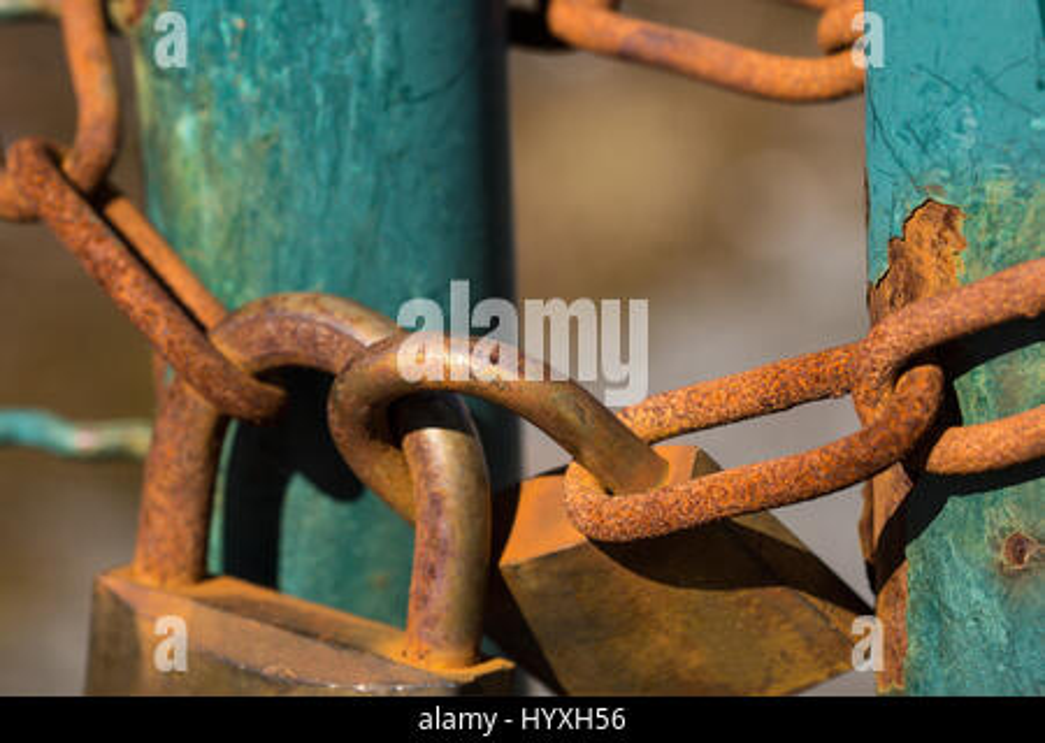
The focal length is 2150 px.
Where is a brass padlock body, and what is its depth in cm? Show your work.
Location: (258, 646)
Edge pixels: (91, 628), (509, 674)
Apparent size = sqrt((509 - 91)**2 + (674 - 628)**2) = 421 px
Actual size ~ 5.2 cm
Depth = focal length * actual size / apparent size = 2150 * 5.2 / 421 = 26.6 cm
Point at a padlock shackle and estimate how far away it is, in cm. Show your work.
Location: (426, 481)
Edge pixels: (170, 384), (486, 560)
Apparent size = sqrt((486 - 170)**2 + (560 - 384)**2) = 362 px
Actual size ~ 4.2 cm
Depth = focal length * actual size / apparent size = 2150 * 4.2 / 362 = 24.9 cm
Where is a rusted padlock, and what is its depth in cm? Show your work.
Location: (618, 588)
Edge pixels: (344, 374), (818, 681)
Apparent size = sqrt((818 - 344)**2 + (681 - 374)**2) = 565 px
Actual size ~ 6.6 cm
Depth = focal length * actual size / apparent size = 2150 * 6.6 / 565 = 25.1 cm
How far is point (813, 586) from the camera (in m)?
0.252
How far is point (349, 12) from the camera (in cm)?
26.4
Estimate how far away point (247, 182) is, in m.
0.269
